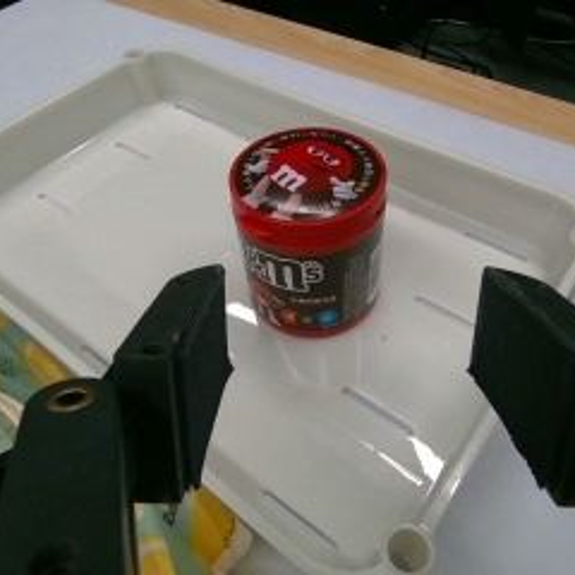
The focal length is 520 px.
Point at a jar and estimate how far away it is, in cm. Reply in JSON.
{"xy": [315, 233], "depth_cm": 19.3}
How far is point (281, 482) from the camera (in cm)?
20.7
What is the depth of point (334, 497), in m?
0.202
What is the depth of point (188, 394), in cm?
7.6
